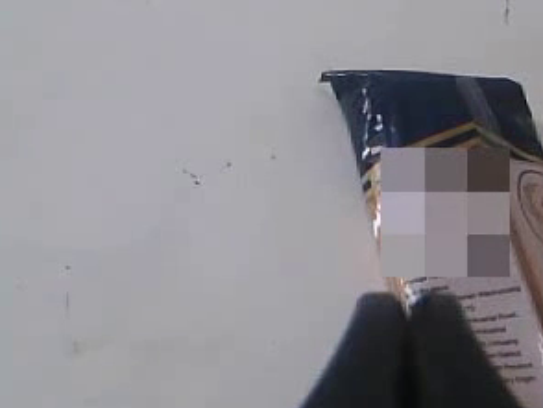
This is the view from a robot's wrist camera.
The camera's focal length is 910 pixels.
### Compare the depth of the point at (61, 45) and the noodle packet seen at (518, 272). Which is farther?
That's the point at (61, 45).

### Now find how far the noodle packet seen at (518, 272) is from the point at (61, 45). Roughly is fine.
roughly 20 centimetres

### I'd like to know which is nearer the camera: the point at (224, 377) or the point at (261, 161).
Going with the point at (224, 377).

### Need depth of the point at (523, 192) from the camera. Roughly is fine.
35 centimetres.

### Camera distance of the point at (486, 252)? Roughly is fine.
Its depth is about 33 centimetres.

